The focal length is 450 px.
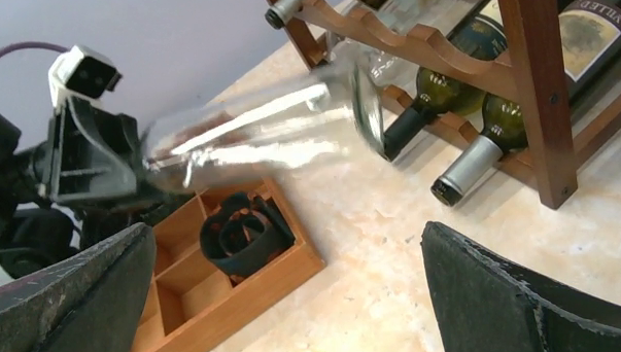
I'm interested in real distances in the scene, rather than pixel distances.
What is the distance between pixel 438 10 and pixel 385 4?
75 mm

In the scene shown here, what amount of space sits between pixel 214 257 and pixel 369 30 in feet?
0.903

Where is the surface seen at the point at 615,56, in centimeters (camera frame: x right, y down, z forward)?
(26.8, -10.6, 39.2)

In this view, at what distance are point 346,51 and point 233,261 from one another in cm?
35.0

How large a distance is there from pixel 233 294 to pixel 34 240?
262mm

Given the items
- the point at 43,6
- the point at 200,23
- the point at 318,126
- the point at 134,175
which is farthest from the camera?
the point at 200,23

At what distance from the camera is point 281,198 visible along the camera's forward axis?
1.624 ft

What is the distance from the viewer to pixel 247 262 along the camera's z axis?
433mm

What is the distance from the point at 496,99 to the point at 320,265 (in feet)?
0.770

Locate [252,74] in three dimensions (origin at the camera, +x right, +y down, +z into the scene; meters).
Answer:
(-0.104, -0.183, 0.801)

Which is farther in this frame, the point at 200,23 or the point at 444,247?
the point at 200,23

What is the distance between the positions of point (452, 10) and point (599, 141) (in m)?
0.295

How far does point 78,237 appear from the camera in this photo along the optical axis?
0.559m

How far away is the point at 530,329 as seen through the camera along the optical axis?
82 mm

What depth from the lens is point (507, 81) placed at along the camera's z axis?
1.056 feet

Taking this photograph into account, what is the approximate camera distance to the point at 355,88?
0.284 meters

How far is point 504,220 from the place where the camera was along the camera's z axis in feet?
1.329

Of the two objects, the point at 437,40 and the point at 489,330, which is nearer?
the point at 489,330

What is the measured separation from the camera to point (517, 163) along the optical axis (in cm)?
40.7

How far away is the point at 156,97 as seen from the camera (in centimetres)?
82.3

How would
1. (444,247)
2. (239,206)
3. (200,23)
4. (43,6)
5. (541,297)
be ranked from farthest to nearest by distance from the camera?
(200,23) > (43,6) > (239,206) > (444,247) > (541,297)

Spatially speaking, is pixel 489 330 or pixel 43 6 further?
pixel 43 6

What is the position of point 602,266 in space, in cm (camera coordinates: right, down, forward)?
(22.4, 6.9, 34.4)
